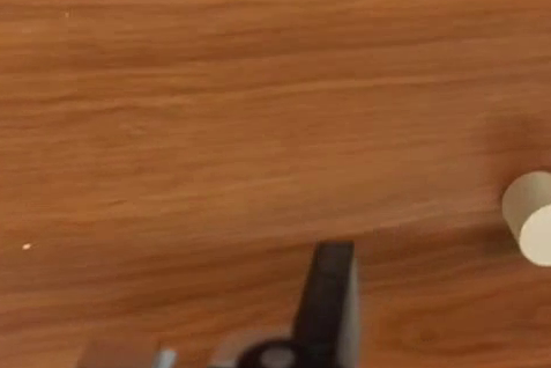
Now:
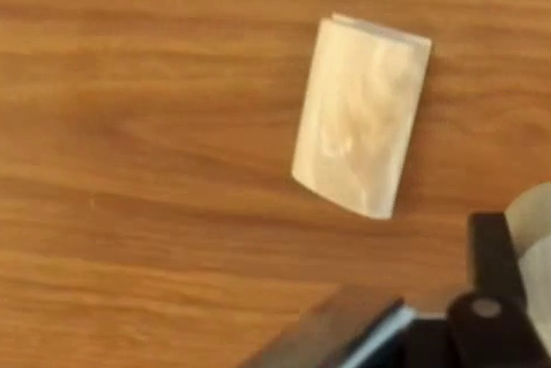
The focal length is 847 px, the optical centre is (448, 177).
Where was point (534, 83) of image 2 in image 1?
out of view
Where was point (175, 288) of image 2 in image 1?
[161, 83]
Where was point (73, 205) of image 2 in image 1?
[50, 22]
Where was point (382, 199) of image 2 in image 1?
out of view
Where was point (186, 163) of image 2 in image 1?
out of view
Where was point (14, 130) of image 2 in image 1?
out of view
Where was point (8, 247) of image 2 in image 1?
out of view
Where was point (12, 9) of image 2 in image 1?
out of view
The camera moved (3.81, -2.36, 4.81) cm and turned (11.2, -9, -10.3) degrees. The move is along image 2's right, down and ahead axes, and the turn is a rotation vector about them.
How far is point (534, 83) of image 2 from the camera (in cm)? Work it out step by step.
Same point in image 1: out of view, so can't triangulate
Estimated depth: about 26.6 cm
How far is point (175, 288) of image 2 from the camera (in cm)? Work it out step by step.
Same point in image 1: (161, 83)
Lens distortion: small
Without the rotation = (161, 83) rotated by (-11.2, 9, 10.3) degrees = (310, 213)
Parallax in x = 310 - 175 = 135 px
Pixels from centre = 310 - 448 = -138 px
Depth = (focal length * move right - pixels from centre * move ahead) / parallax = (847 * 3.81 - (-138) * 4.81) / 135 = (3227.07 - (-663.78)) / 135 = 3890.85 / 135 = 28.8 cm
